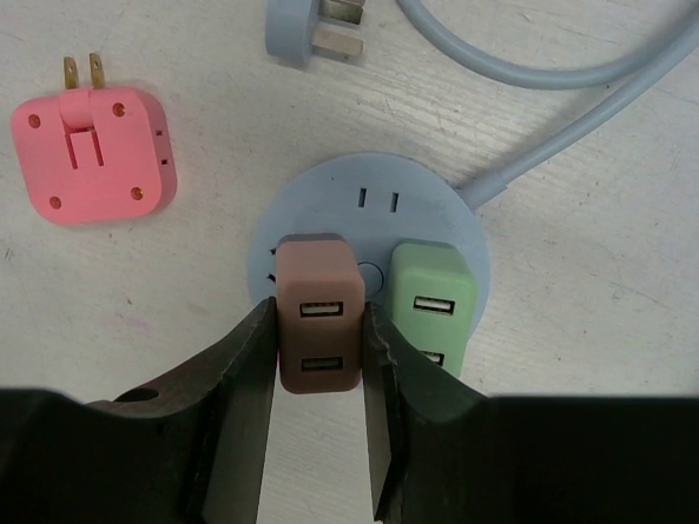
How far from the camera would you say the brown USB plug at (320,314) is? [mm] 132 mm
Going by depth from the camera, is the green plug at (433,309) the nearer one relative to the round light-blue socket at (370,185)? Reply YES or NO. YES
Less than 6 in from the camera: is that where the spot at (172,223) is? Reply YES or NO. NO
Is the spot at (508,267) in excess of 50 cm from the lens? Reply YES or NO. NO
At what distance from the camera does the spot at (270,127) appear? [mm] 207 mm
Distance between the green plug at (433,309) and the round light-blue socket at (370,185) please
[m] 0.059 m
